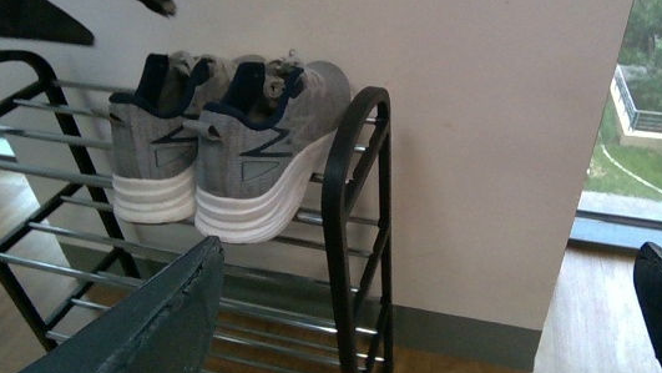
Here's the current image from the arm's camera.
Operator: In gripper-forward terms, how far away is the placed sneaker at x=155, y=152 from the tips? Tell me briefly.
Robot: Close to 0.29 m.
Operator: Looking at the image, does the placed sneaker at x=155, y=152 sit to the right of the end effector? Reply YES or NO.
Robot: NO
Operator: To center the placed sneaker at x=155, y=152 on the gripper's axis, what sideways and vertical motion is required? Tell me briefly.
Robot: Go 0.21 m to the left and 0.15 m down.
